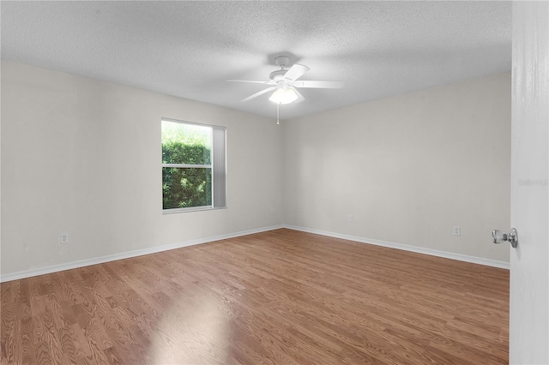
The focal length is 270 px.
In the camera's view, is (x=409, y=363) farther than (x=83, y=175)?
No

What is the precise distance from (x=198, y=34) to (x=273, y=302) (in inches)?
99.9

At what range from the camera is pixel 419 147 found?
4082 millimetres

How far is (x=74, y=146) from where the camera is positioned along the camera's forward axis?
11.2ft

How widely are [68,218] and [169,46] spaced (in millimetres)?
2479

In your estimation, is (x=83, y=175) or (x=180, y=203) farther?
(x=180, y=203)

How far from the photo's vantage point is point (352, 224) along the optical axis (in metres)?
4.89

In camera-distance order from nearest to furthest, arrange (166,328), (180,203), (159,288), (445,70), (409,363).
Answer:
1. (409,363)
2. (166,328)
3. (159,288)
4. (445,70)
5. (180,203)

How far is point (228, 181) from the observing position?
5.13 m

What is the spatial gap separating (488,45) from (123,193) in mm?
4702

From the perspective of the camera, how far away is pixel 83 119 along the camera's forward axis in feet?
11.4

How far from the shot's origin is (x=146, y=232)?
159 inches

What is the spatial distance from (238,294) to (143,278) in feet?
3.90

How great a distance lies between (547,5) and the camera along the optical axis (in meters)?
0.55

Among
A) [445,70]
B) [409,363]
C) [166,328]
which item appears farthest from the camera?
[445,70]

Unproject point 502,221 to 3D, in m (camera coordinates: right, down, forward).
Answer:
(2.87, 0.49, 3.37)

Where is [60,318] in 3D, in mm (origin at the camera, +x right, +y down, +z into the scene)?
(-1704, 1082, 2131)

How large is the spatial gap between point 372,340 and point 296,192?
13.5 ft

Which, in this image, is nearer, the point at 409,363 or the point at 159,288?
the point at 409,363

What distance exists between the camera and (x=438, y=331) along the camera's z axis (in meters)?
1.95

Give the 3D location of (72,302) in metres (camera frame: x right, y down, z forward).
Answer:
(-1.81, 1.08, 2.40)

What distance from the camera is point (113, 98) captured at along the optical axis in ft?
12.2

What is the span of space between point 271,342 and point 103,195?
3089 mm
